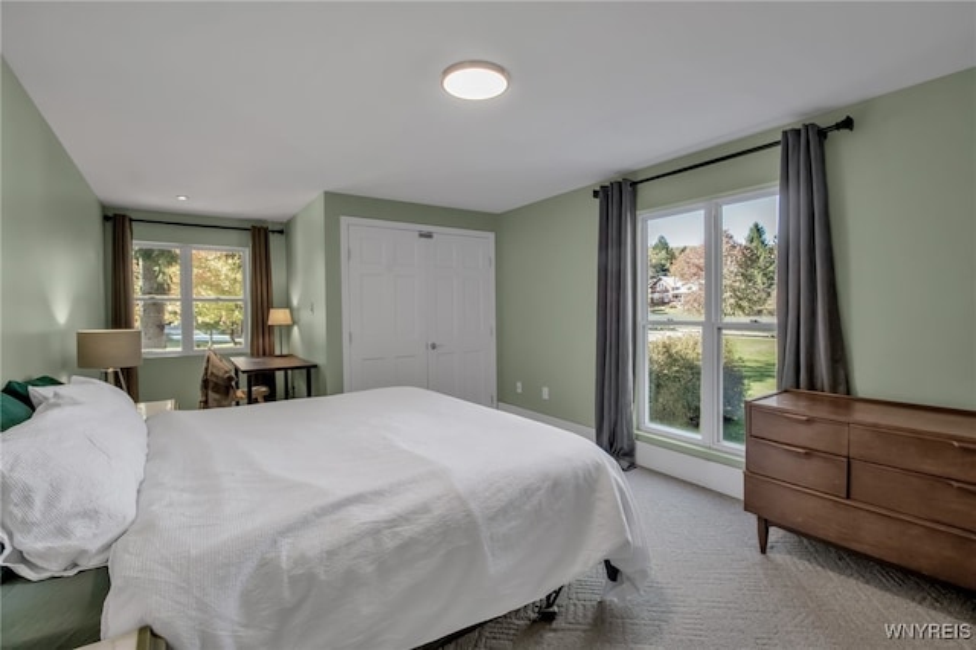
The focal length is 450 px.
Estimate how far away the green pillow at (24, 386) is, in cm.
196.3
